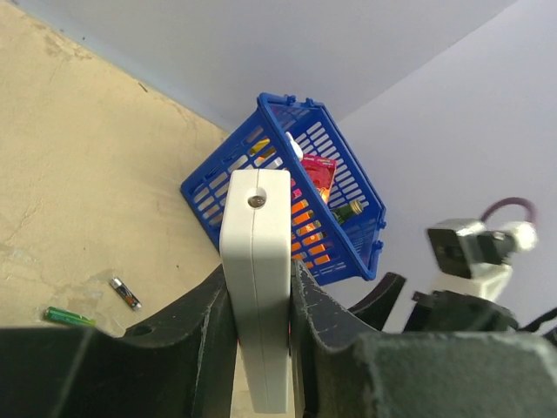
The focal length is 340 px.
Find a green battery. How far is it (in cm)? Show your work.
Position in the image: (53, 313)
Edge pixels: (44, 311), (90, 325)
Size in pixels = √((90 - 44)² + (325 - 311)²) = 48 px
True size ≈ 4.1 cm
Depth = focal length · true size / size in pixels = 340 · 4.1 / 48 = 29.0 cm
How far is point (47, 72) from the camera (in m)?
0.433
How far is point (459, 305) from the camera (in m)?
0.214
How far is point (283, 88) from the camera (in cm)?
76.7
